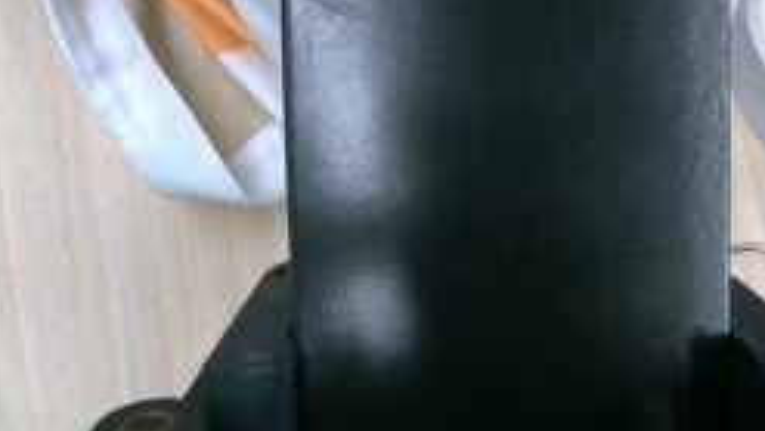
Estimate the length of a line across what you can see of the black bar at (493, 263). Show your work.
Actual span ≈ 4.5 cm
Edge pixels: (295, 263), (726, 263)
Apparent span = 726 - 295 = 431 px
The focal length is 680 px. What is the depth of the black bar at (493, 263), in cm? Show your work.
Depth = focal length · actual span / apparent span = 680 · 4.5 / 431 = 7.1 cm
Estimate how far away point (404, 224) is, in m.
0.067
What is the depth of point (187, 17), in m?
0.204
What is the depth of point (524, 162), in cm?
6.7
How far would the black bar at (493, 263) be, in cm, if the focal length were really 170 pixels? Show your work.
Depth = focal length · actual span / apparent span = 170 · 4.5 / 431 = 1.8 cm
